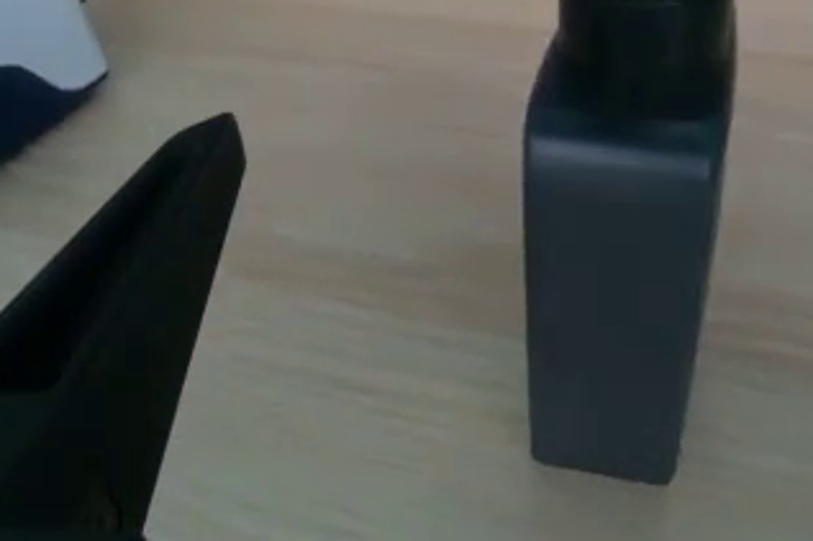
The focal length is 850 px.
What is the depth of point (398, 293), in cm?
26.5
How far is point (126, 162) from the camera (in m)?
0.326
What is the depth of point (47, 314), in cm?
8.2
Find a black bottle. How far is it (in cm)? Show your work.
Position in the image: (632, 91)
Edge pixels: (523, 144), (721, 169)
Span in the image = √((721 − 523)² + (169 − 144)²) = 200 px
Actual span ≈ 3.3 cm
Depth = focal length × actual span ÷ span in the image = 850 × 3.3 ÷ 200 = 14.0 cm
